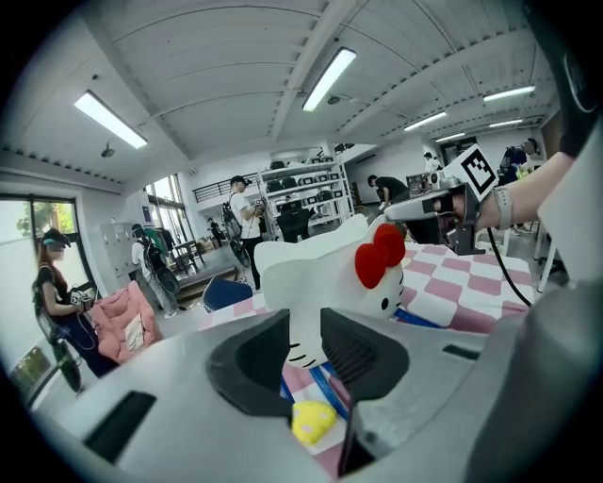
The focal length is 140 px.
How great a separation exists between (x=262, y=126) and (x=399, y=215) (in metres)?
3.50

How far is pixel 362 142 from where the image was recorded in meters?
3.89

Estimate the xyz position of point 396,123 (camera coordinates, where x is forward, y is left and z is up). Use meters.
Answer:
(3.094, -2.819, 3.544)

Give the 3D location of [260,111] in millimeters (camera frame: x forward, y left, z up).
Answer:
(2015, 767, 2351)

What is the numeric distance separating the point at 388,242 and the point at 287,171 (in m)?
3.00

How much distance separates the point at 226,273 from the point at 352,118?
4.81 metres

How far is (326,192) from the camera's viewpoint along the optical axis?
11.027 feet

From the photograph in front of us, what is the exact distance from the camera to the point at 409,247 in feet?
1.58

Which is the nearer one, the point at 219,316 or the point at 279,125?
the point at 219,316

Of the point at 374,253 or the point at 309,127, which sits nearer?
the point at 374,253

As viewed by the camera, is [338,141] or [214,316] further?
[338,141]

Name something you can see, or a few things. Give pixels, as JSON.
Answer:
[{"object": "backpack", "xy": [320, 269]}, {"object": "yellow tag", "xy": [313, 422]}]

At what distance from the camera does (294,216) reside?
2033 millimetres

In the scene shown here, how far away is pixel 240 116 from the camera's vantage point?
197.0 centimetres

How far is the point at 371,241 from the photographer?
0.599 ft

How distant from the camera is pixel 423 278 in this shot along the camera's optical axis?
30.0 centimetres

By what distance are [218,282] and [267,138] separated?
3.63m

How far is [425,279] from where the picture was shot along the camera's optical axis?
293mm
